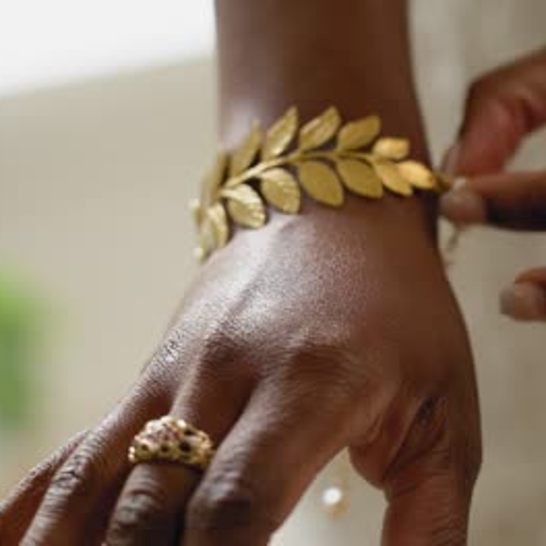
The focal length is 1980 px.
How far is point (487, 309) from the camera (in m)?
0.664
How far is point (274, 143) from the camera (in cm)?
54.2
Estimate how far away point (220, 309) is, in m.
0.494
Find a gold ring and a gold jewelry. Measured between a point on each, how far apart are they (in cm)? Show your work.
Gold ring: at (172, 443), depth ≈ 45.9 cm
Gold jewelry: at (305, 170), depth ≈ 53.6 cm
Difference in the image plane ≈ 7.4 cm
Depth difference = 53.6 - 45.9 = 7.7 cm
Total distance = sqrt(difference in the image plane^2 + depth difference^2) = sqrt(7.4^2 + 7.7^2) = 10.7 cm
